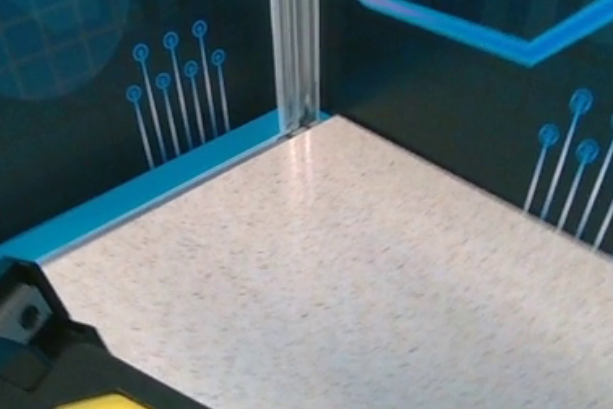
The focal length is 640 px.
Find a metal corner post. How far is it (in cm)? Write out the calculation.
Pixel: (299, 65)
Endpoints: (271, 15), (318, 12)
Apparent span = √((318 − 271)² + (15 − 12)²) = 47 px
Physical span ≈ 5.4 cm
Distance = focal length × physical span / apparent span = 640 × 5.4 / 47 = 73.5 cm
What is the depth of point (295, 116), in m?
0.811
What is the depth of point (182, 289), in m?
0.589
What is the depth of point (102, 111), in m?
0.668
